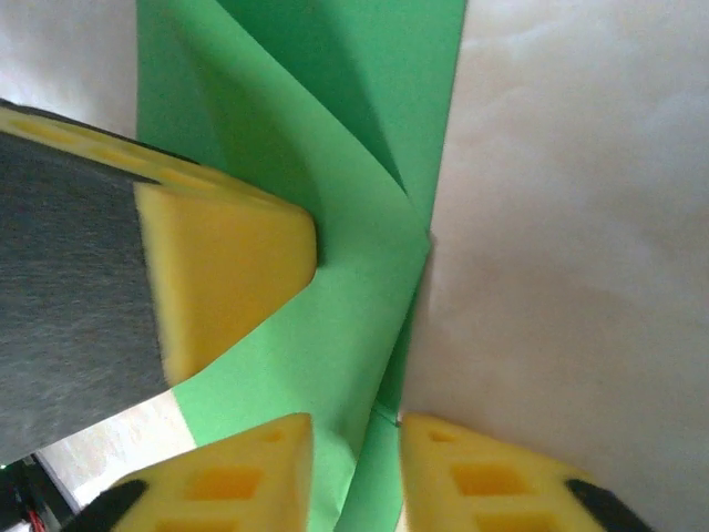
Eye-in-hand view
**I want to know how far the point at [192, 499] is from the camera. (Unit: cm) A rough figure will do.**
6 centimetres

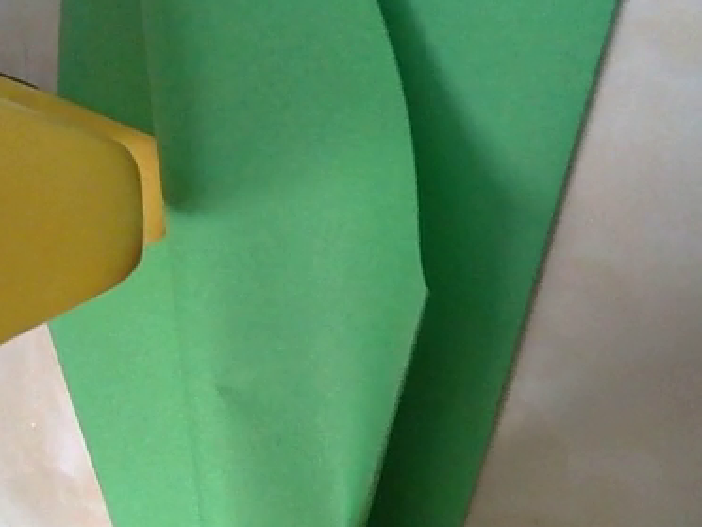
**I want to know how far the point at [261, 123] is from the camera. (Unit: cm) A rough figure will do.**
9 centimetres

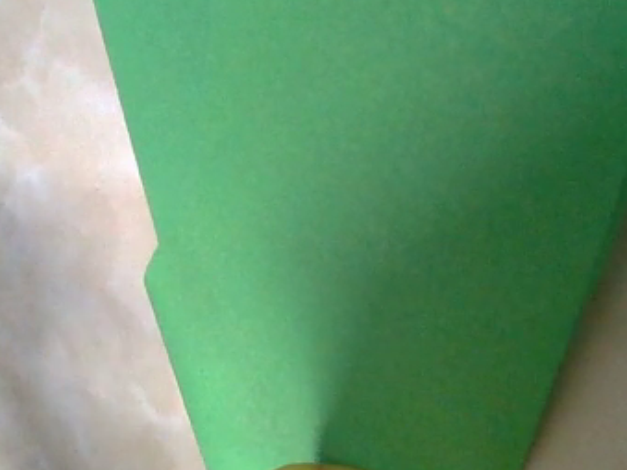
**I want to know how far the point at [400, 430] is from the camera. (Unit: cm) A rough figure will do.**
8 centimetres

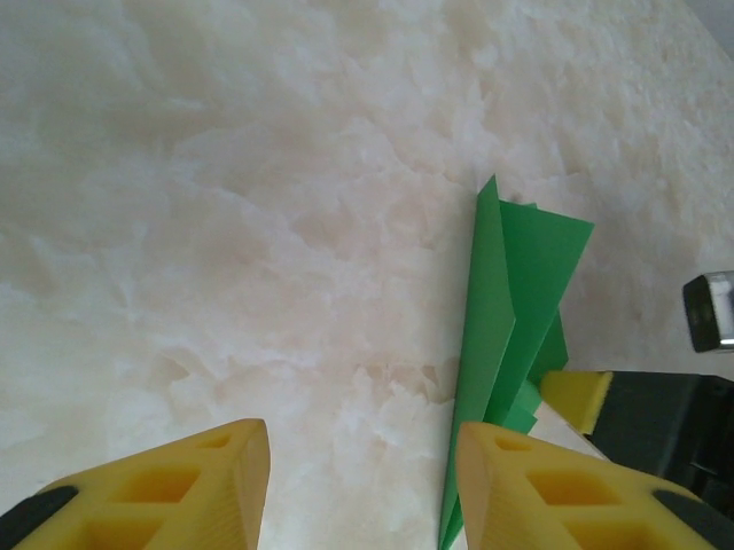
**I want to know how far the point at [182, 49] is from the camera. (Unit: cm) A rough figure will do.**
18 centimetres

